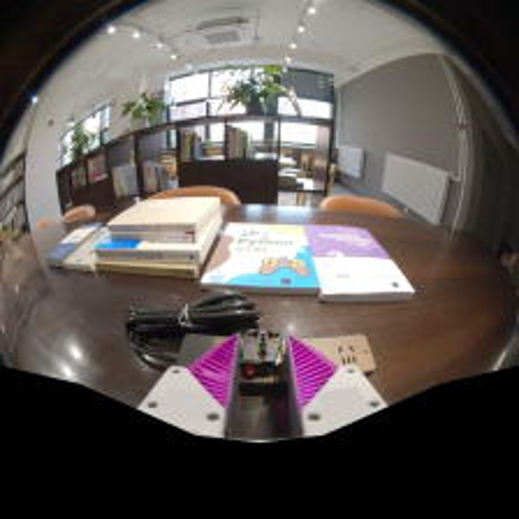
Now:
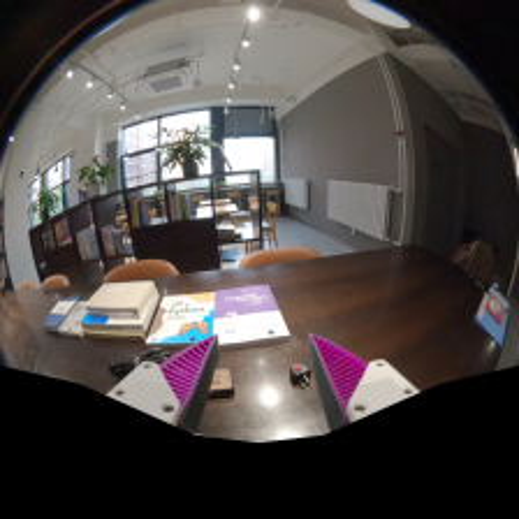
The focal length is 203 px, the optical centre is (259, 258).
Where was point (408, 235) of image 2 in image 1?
[461, 227]
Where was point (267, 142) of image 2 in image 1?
[324, 107]
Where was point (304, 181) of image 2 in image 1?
[360, 151]
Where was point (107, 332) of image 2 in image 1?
[135, 263]
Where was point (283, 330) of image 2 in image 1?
[406, 284]
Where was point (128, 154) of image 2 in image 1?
[175, 103]
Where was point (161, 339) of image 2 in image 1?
[228, 278]
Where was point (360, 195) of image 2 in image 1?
[419, 175]
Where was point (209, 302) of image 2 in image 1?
[298, 236]
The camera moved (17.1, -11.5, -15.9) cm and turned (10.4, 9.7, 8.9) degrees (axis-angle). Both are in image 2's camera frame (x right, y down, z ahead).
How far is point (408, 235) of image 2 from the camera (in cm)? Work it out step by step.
Match in image 1: (461, 227)
Lens distortion: too large to triangulate
Depth ≈ 187.6 cm
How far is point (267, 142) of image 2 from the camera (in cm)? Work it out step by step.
Match in image 1: (324, 107)
Lens distortion: too large to triangulate
Depth ≈ 543.9 cm
